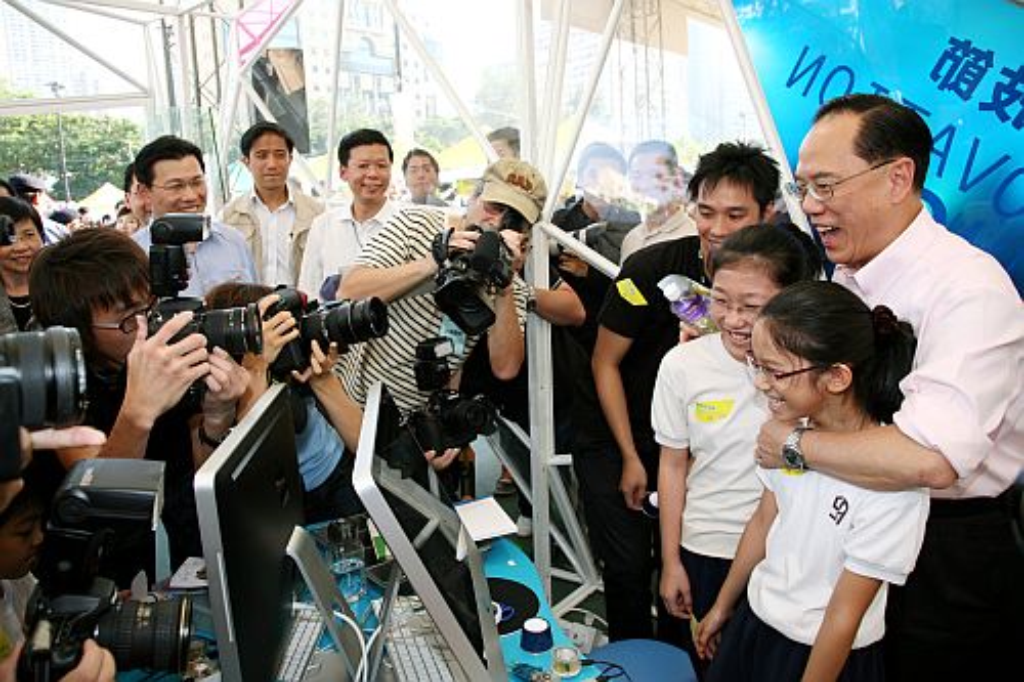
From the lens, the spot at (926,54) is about 223 centimetres away.
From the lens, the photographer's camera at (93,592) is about 150 centimetres away.
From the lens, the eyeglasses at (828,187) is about 185 centimetres away.
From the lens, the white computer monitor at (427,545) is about 157 centimetres away.
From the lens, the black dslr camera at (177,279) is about 198 centimetres away.
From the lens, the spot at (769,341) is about 174 centimetres away.
